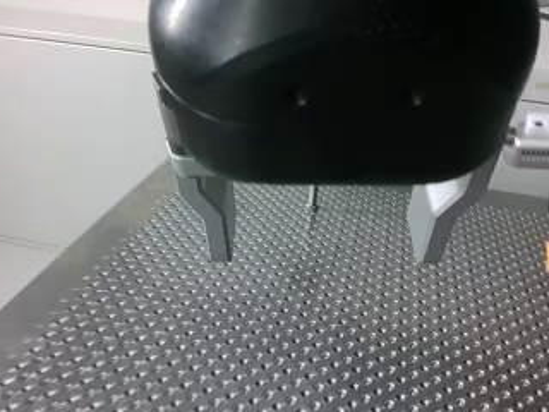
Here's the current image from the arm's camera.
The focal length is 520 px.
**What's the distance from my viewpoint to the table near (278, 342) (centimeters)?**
49.1

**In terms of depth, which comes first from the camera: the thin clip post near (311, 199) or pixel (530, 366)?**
pixel (530, 366)

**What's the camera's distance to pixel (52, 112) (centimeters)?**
149.3

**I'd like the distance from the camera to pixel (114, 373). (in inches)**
17.6

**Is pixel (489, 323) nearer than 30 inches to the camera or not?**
yes

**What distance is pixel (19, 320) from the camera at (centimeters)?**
49.5

